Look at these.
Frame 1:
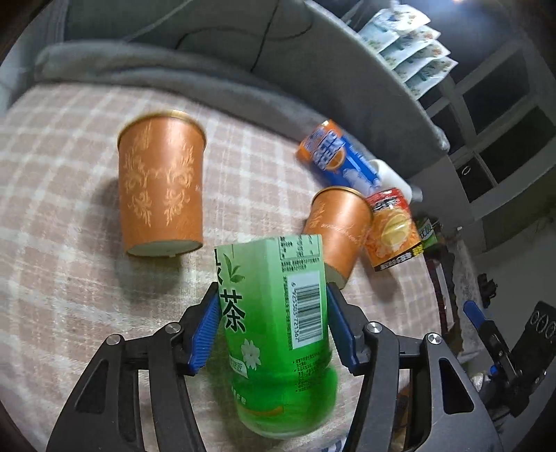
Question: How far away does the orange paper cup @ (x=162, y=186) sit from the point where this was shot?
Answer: It's 10.6 cm away.

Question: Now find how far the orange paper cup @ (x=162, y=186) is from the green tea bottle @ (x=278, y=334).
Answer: That's roughly 9.6 cm.

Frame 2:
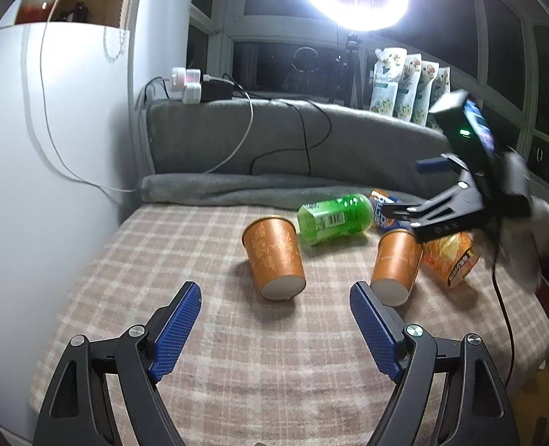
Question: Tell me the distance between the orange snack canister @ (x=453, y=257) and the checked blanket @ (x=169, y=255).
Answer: Roughly 40.9 cm.

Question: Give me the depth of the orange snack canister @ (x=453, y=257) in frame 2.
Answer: It's roughly 24.8 cm from the lens.

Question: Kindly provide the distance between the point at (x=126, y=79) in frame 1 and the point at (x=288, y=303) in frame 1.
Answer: About 30.6 cm.

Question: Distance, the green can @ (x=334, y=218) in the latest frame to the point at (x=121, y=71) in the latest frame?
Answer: About 50.6 cm.

